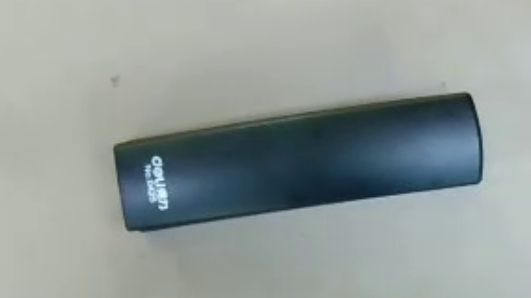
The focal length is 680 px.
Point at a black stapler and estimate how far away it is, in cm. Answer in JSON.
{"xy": [297, 162], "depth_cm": 19.4}
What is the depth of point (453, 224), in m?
0.245
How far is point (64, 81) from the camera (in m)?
0.232
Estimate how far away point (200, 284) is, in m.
0.244
